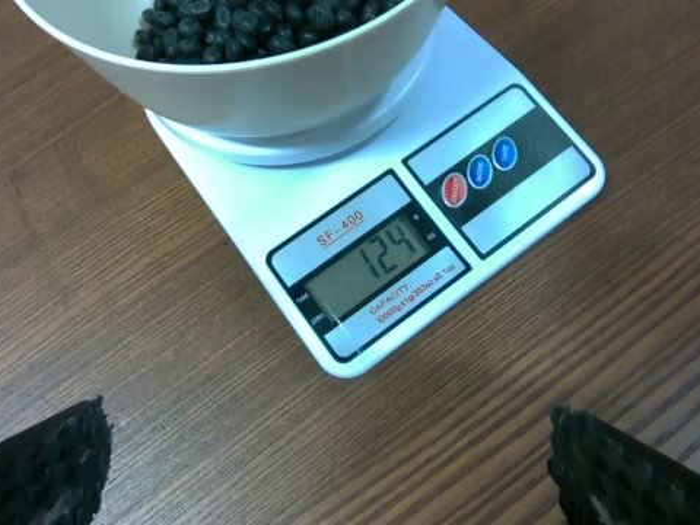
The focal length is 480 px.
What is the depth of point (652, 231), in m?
0.214
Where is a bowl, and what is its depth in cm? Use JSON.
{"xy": [276, 95], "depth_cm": 14.4}
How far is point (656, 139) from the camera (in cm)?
22.8
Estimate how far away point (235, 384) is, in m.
0.205
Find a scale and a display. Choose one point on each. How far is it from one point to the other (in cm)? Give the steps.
Scale: at (376, 209), depth ≈ 20.2 cm
Display: at (390, 250), depth ≈ 19.8 cm
Offset in the image plane ≈ 1.8 cm
Depth offset = 20.2 - 19.8 = 0.4 cm
Distance = √(offset in the image plane² + depth offset²) = √(1.8² + 0.4²) = 1.8 cm
